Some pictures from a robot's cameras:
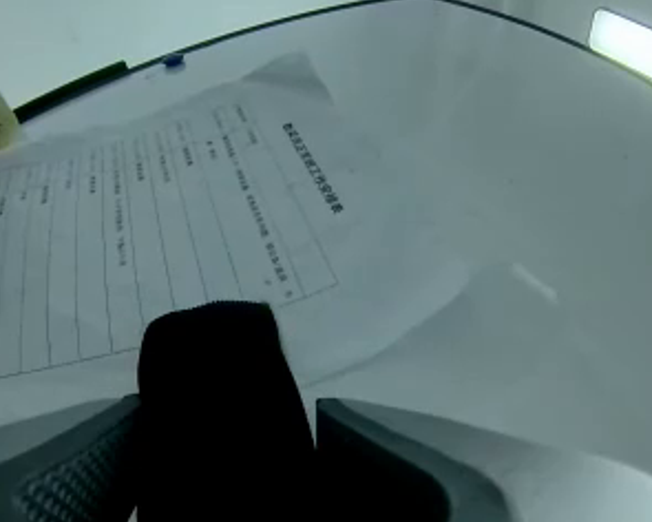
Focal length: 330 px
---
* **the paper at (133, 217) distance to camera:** 7.2 in
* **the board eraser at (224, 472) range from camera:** 3.6 in
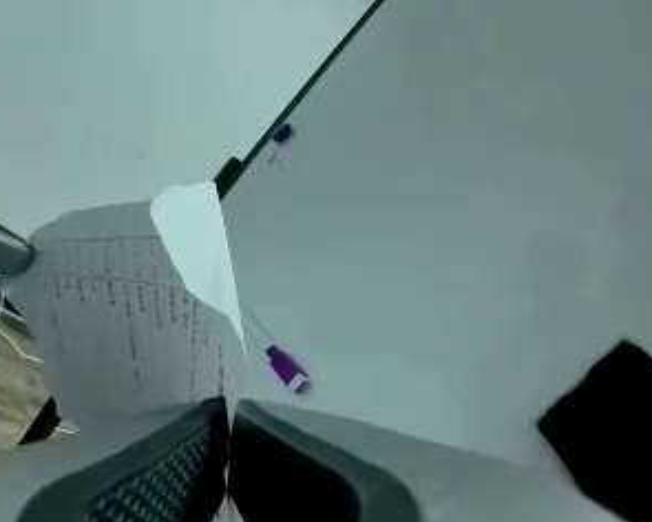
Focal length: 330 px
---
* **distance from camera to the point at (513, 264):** 7.4 in
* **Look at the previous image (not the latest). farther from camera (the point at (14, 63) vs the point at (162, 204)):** The point at (14, 63)
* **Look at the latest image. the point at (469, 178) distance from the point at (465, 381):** 5.3 in
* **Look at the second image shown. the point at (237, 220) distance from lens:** 14.8 in
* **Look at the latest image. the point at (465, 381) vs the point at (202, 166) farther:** The point at (202, 166)
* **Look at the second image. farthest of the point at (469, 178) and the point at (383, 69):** The point at (383, 69)
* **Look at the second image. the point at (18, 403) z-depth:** 35.8 in
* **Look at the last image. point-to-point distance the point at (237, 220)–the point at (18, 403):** 53.0 in
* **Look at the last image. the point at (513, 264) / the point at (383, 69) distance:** 11.1 in
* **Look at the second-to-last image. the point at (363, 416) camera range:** 3.4 in
